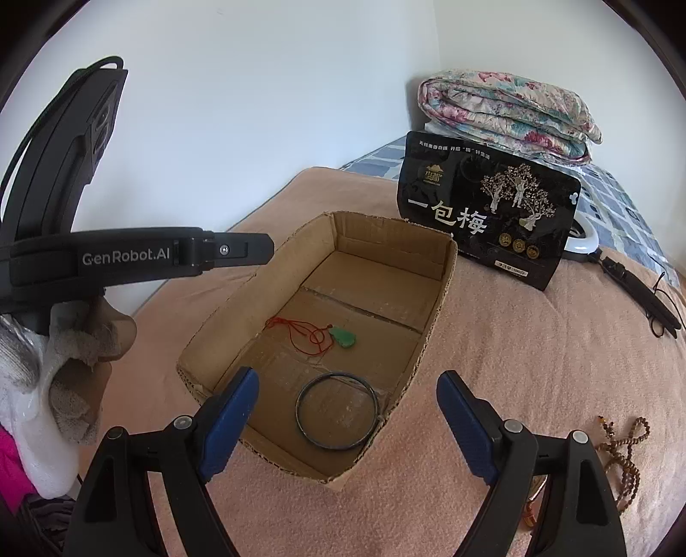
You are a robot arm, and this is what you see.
1. The spot at pixel (538, 289): how much farther than the spot at pixel (527, 362), in centimetres?
6.1
2. The spot at pixel (421, 96): how much farther than the spot at pixel (305, 309), in centimetres?
46.8
3. Of the spot at pixel (464, 125) and the spot at pixel (177, 239), is the latter farther from the camera?
No.
4. How far are the spot at pixel (538, 289) and the spot at pixel (305, 309) from each other, in centimetres?
29.7
5. Distance of the spot at pixel (464, 125) relative to the spot at pixel (421, 96), in centimetres?
20.0
6. What distance separates the spot at pixel (337, 405) from the camera, in centimetres?
21.2
7. Distance, the spot at pixel (337, 405) to the spot at pixel (177, 239), in centimetres?
18.3
